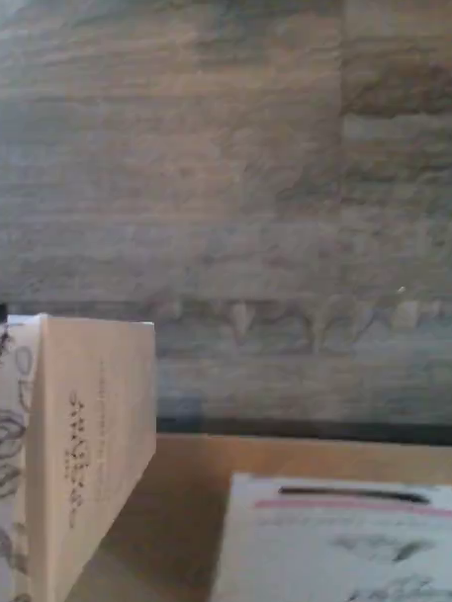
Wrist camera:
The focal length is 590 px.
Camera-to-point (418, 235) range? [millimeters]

407 mm

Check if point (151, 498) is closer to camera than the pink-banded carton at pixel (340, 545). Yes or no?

no

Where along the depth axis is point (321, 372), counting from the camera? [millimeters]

410 mm

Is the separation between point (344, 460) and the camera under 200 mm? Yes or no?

no

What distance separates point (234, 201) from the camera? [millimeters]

416 mm

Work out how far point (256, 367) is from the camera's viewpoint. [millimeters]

413 mm

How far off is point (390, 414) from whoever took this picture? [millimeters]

406 mm

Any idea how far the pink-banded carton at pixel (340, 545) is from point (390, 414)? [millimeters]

193 mm

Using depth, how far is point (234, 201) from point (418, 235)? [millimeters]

126 mm

